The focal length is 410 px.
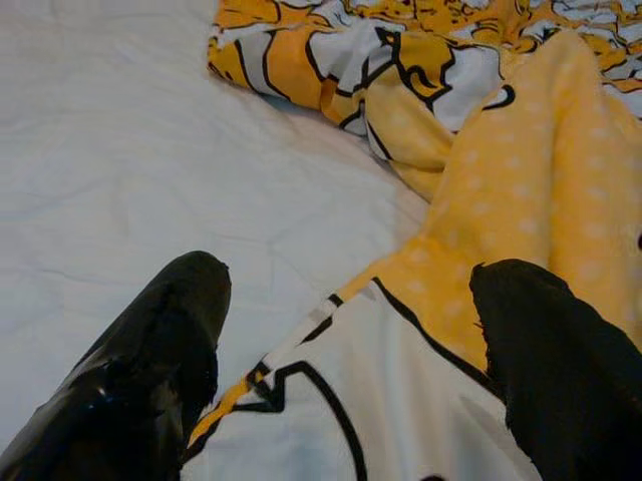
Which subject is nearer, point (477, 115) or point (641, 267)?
point (641, 267)

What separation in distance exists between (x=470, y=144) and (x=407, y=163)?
57 mm

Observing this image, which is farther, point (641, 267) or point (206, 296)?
point (641, 267)

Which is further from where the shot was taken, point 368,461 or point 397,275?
point 397,275

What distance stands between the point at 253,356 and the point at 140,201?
165 millimetres

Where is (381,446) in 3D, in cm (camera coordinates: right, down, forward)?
(2.8, 9.5, 18.7)

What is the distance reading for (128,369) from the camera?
62 mm

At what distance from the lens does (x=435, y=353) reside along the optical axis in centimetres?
20.7

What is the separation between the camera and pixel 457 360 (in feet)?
0.670

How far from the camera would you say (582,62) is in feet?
1.099

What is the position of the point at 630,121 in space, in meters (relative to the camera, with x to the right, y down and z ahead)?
(0.234, -0.089, 0.306)

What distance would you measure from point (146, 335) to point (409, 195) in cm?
28.5

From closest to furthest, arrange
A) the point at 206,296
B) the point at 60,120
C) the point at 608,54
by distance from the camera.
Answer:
the point at 206,296 < the point at 60,120 < the point at 608,54

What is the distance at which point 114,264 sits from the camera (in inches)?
10.85

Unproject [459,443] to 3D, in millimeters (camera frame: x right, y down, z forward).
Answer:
(63, 91, 182)

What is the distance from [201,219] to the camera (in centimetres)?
30.7

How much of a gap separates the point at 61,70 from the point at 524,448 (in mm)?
558

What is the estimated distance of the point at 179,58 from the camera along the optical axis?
499 mm

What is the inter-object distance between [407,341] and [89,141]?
33.0 cm

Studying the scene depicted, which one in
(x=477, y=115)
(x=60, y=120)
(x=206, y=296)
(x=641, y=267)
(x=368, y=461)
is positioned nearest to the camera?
(x=206, y=296)

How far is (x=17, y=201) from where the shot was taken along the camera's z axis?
1.019 ft

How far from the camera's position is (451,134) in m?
0.316

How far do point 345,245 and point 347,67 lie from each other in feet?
0.540
